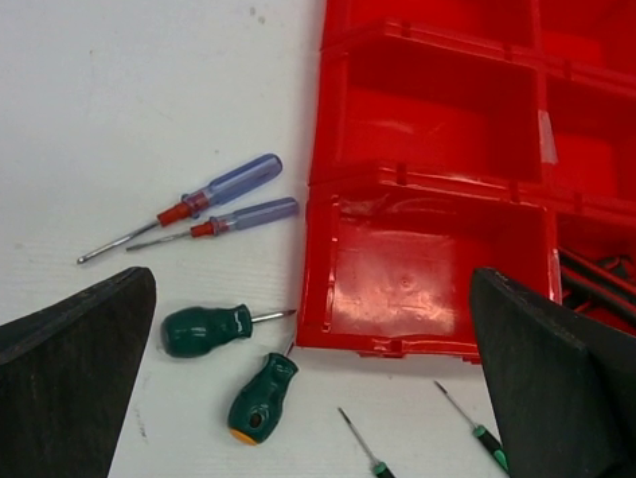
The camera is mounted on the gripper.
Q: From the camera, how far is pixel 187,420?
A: 35.9 cm
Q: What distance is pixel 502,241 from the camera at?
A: 42.2 cm
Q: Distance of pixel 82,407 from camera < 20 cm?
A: yes
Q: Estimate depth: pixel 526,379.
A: 10.8 cm
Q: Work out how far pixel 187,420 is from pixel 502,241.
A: 27.3 cm
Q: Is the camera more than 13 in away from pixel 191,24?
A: yes
